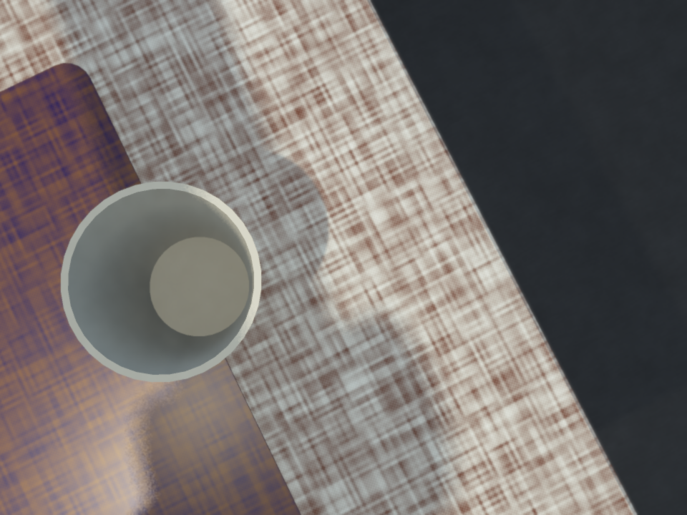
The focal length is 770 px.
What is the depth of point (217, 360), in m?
0.313
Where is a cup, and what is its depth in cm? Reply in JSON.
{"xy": [161, 282], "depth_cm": 39.9}
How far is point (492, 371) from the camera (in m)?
0.402
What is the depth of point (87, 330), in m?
0.319
